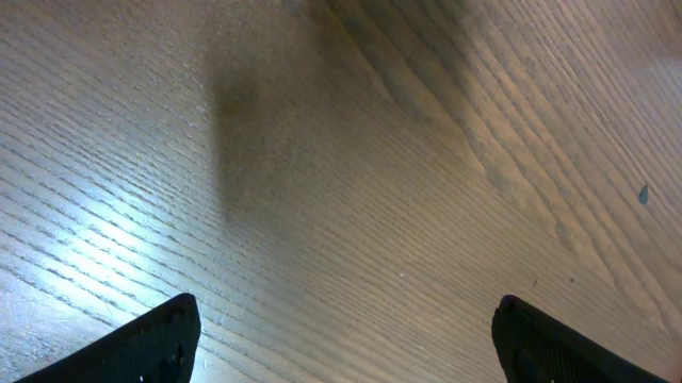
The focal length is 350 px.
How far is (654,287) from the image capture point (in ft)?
1.032

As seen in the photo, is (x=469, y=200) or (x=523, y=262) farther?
(x=523, y=262)

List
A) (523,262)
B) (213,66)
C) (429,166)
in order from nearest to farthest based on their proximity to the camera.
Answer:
(213,66)
(429,166)
(523,262)

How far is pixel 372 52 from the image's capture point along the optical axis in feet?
0.623

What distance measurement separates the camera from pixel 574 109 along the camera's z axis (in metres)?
0.245

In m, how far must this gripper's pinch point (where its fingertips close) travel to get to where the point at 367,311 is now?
0.131

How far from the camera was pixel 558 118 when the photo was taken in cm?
24.1

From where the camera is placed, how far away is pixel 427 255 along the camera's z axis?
8.90 inches

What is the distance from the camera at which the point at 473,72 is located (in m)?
0.213

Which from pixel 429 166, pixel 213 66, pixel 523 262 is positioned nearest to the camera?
pixel 213 66

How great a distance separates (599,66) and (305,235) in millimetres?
240

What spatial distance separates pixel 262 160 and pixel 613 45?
0.260 metres

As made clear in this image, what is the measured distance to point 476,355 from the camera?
257mm

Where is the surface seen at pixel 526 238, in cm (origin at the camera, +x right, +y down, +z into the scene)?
(13.4, 3.4, 25.2)

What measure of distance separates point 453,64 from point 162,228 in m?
0.186

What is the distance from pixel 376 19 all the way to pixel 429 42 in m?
0.035

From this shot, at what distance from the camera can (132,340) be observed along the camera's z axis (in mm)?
69

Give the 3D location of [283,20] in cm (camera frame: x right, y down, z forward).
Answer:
(-3.0, -8.6, 17.2)

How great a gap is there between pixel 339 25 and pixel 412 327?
19.3 centimetres

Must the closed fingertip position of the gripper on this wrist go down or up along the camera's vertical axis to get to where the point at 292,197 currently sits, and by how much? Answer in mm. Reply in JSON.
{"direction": "up", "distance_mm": 31}

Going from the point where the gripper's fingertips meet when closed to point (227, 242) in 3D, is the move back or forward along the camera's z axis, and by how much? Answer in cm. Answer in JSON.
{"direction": "forward", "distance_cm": 8.8}

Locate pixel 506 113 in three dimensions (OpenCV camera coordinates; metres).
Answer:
(0.107, -0.052, 0.226)

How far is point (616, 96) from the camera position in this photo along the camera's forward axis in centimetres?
25.6

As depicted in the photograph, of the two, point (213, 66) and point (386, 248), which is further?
point (386, 248)

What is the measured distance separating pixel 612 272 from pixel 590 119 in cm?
13.6

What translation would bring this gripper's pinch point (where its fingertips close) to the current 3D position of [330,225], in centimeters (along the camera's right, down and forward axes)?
(-0.6, -1.5, 10.5)

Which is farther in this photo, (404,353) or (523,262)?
(523,262)
